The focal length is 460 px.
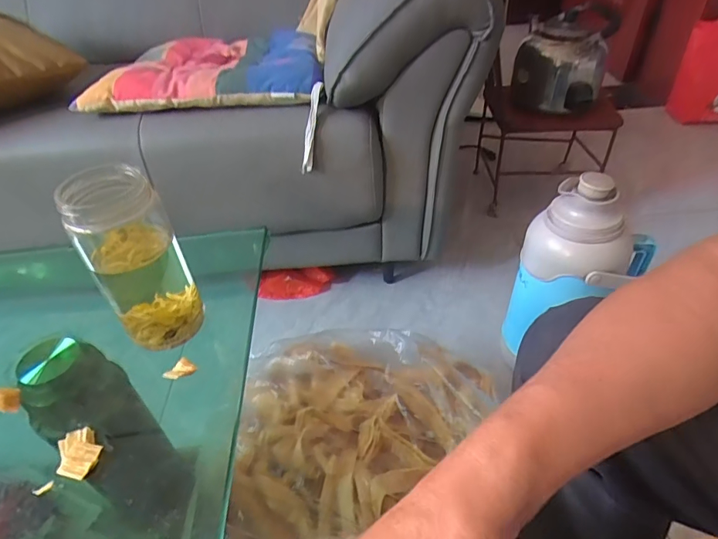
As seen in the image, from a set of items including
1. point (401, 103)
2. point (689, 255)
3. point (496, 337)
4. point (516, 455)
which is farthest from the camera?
point (496, 337)

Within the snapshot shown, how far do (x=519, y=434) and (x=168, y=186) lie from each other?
0.734 m

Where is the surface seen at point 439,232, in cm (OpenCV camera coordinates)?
(19.5, -8.9, 110.5)

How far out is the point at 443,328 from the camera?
39.00 inches

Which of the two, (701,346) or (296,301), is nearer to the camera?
(701,346)

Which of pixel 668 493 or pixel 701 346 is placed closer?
pixel 701 346

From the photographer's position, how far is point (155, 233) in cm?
37.5

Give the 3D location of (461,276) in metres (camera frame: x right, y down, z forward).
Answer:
(0.255, 0.018, 1.139)

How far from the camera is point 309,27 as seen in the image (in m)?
0.979

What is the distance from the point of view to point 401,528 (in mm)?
205

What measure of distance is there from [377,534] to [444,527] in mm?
31

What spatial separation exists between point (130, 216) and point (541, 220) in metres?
0.627

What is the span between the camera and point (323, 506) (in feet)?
1.983

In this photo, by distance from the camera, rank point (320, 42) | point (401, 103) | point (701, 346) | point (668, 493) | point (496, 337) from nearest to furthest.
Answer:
point (701, 346)
point (668, 493)
point (401, 103)
point (320, 42)
point (496, 337)

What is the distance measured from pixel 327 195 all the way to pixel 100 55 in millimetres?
714

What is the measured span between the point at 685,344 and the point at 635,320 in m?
0.030

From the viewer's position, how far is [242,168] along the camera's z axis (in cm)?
78.4

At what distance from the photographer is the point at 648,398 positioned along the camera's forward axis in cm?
25.7

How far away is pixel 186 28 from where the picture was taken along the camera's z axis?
1000 mm

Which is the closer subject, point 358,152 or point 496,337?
point 358,152

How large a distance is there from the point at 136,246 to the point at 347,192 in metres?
0.489

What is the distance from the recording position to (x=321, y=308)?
1.050m

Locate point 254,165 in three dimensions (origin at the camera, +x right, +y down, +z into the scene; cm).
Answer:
(-17.8, -17.6, 77.8)
